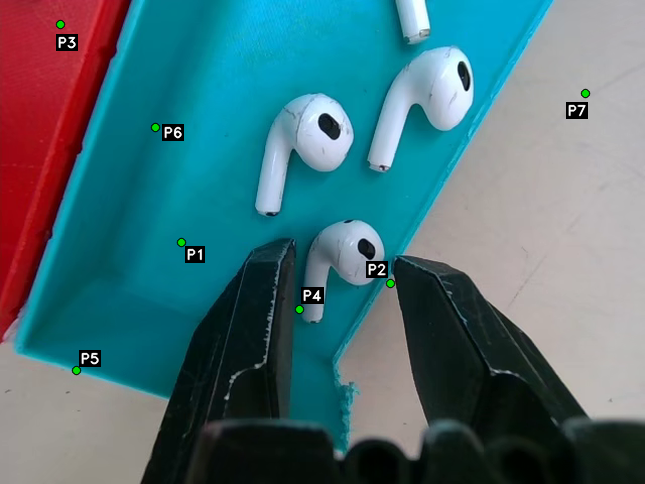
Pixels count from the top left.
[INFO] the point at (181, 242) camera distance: 10.0 centimeters
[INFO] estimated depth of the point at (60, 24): 8.4 centimeters
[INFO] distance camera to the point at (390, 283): 11.1 centimeters
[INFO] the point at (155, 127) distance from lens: 8.5 centimeters
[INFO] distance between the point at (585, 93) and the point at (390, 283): 6.9 centimeters
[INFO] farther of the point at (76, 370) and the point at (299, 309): the point at (299, 309)
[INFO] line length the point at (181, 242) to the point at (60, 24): 5.3 centimeters
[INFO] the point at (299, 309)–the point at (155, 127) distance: 5.8 centimeters
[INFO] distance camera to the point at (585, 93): 9.9 centimeters
